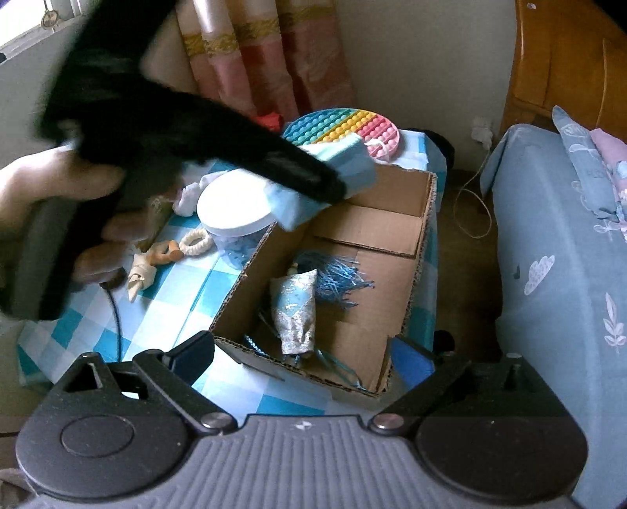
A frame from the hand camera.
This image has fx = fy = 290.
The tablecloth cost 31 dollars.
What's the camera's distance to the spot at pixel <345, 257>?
about 0.305 meters
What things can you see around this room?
Open box, white-lidded tub, rainbow bubble toy, checked tablecloth, curtain, bed, pillows, hand-held gripper
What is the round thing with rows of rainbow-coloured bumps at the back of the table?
It looks like a pop-it bubble fidget toy.
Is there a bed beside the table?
Yes, there is a bed to the right of the table.
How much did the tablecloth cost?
The tablecloth cost 31 dollars.
